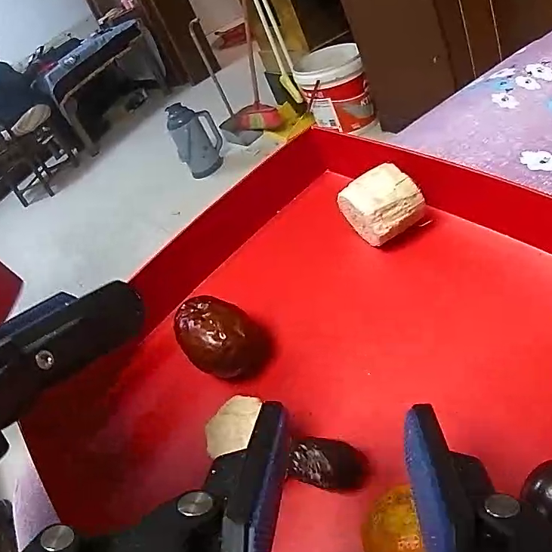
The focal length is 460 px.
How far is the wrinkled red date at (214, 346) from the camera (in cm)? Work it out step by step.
Real span ~ 3.3 cm
Endpoints: (199, 369), (240, 308)
Apparent span = sqrt((240 - 199)**2 + (369 - 308)**2) = 73 px
Depth = focal length * real span / apparent span = 460 * 3.3 / 73 = 20.8 cm
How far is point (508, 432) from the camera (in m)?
0.16
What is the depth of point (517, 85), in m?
0.31
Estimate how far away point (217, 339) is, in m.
0.19
